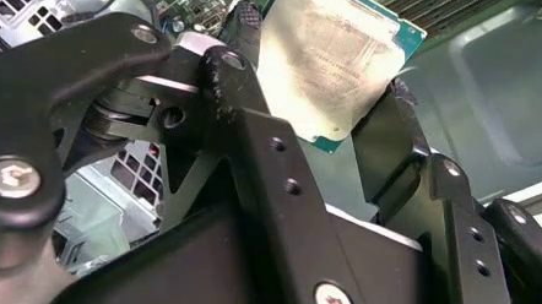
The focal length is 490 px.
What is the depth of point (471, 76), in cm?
30.5
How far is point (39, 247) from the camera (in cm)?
6.1
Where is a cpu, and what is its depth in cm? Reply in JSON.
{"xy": [336, 66], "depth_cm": 14.3}
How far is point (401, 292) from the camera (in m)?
0.080
